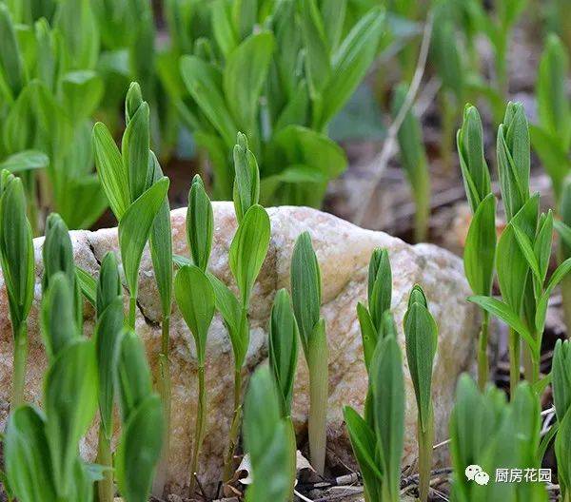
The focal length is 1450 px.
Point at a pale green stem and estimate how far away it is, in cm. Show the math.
Location: (166, 407)
Edges: (160, 496), (167, 316)
Size in the image = √((167 − 160)² + (496 − 316)²) = 180 px
Real size ≈ 8.3 cm
Depth = focal length × real size / size in the image = 1450 × 8.3 / 180 = 66.9 cm
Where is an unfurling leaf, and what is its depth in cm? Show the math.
Location: (284, 348)
Edges: (282, 289), (285, 416)
Size in the image = √((285 − 282)² + (416 − 289)²) = 127 px
Real size ≈ 5.6 cm
Depth = focal length × real size / size in the image = 1450 × 5.6 / 127 = 63.9 cm
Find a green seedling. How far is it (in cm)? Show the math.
Location: (139, 222)
Edges: (130, 86), (159, 493)
Size in the image = √((159 − 130)² + (493 − 86)²) = 408 px
Real size ≈ 18.3 cm
Depth = focal length × real size / size in the image = 1450 × 18.3 / 408 = 65.0 cm
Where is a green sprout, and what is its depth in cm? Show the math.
Location: (244, 276)
Edges: (229, 478), (244, 136)
Size in the image = √((244 − 229)² + (478 − 136)²) = 342 px
Real size ≈ 15.6 cm
Depth = focal length × real size / size in the image = 1450 × 15.6 / 342 = 66.1 cm
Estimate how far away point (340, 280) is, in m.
0.743
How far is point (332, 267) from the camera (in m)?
0.738
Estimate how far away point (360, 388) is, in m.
0.718
